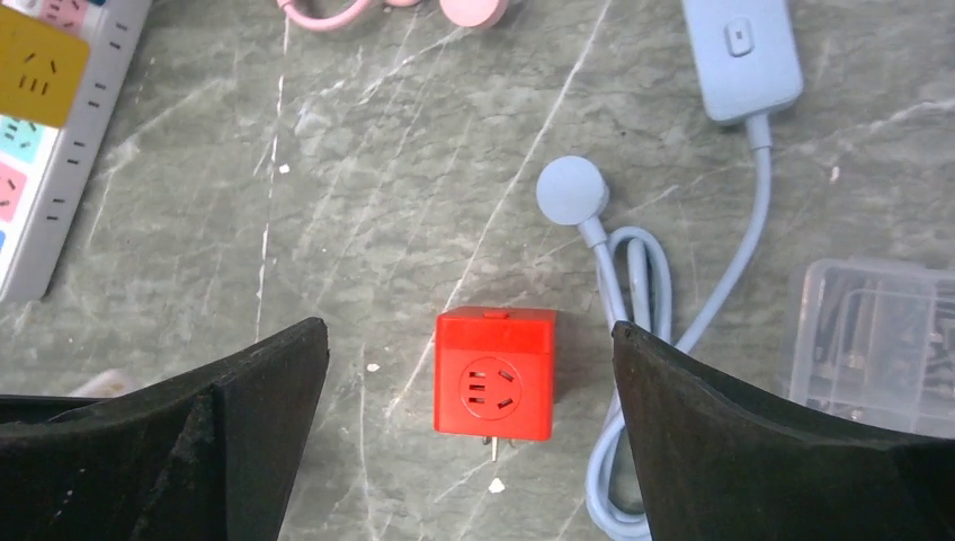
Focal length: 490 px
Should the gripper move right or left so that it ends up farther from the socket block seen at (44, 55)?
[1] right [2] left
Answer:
1
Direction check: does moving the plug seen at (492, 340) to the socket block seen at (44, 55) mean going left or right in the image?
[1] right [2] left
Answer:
2
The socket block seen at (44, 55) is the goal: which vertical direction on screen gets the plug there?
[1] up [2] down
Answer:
1
